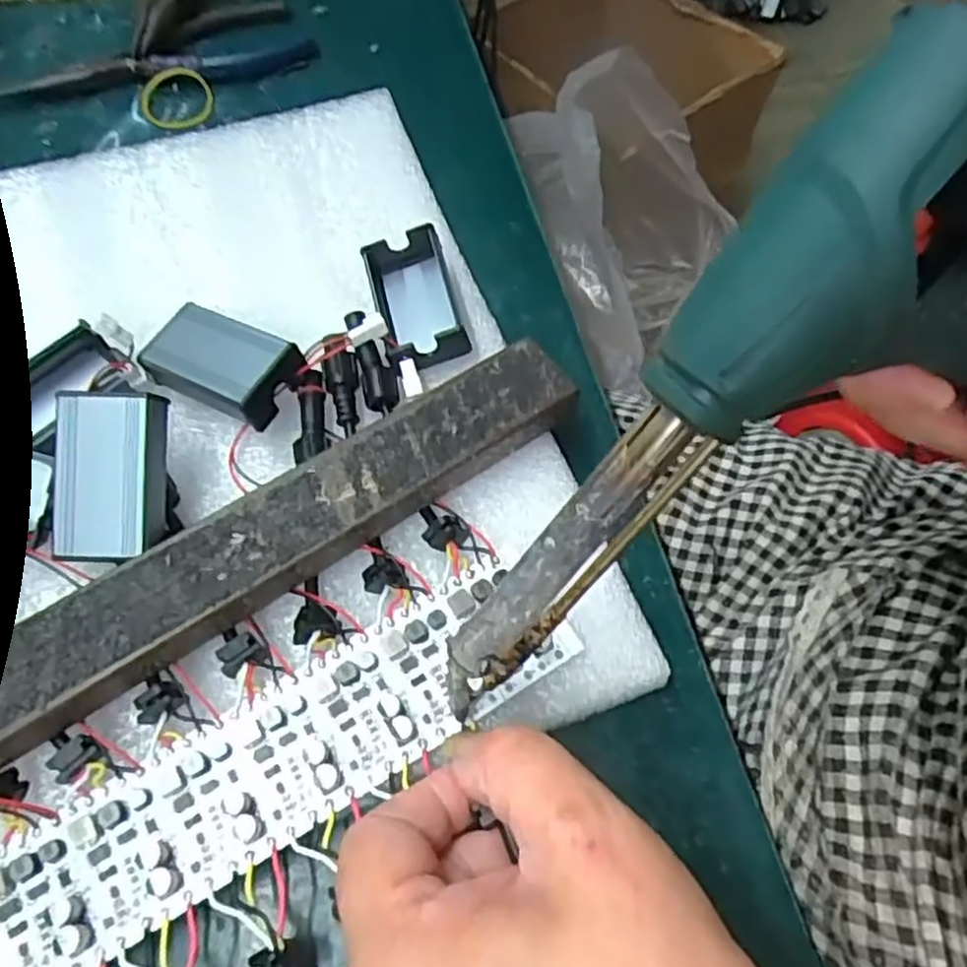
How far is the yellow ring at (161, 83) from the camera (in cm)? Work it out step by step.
Edge pixels: (138, 100), (215, 100)
Physical size ≈ 3.7 cm
Size in the image = 215 − 138 = 77 px
Focal length ≈ 750 px
Depth = focal length × physical size / size in the image = 750 × 3.7 / 77 = 36.0 cm
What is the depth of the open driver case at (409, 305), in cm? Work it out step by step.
Edge pixels: (406, 232), (447, 361)
Physical size ≈ 5.0 cm
Size in the image = √((447 − 406)² + (361 − 232)²) = 135 px
Depth = focal length × physical size / size in the image = 750 × 5.0 / 135 = 27.8 cm
